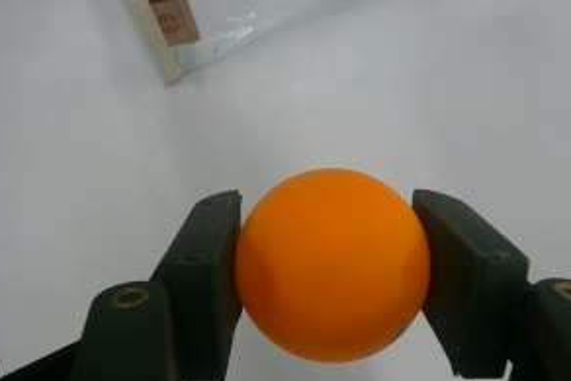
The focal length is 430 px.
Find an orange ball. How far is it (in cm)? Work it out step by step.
Location: (333, 249)
Opposite edges: (264, 196), (399, 332)
Size in pixels = √((399 − 264)² + (332 − 196)²) = 192 px
Actual size ≈ 4.2 cm
Depth = focal length × actual size / size in pixels = 430 × 4.2 / 192 = 9.4 cm
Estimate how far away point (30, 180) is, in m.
0.26
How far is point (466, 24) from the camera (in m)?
0.23
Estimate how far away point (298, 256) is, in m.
0.09
